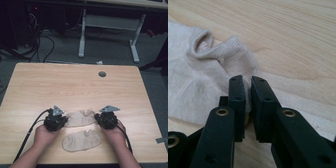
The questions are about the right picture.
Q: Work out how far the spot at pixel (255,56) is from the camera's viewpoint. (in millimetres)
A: I'd say 131 mm.
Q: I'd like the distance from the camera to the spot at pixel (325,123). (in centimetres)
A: 11.0 cm.
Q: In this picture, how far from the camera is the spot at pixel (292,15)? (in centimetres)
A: Approximately 16.4 cm.
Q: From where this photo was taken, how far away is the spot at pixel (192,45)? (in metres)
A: The spot at pixel (192,45) sits about 0.115 m away.
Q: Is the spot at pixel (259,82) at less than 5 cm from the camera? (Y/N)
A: N
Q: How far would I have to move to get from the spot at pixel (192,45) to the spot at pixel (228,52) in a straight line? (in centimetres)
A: Looks like 3.0 cm.
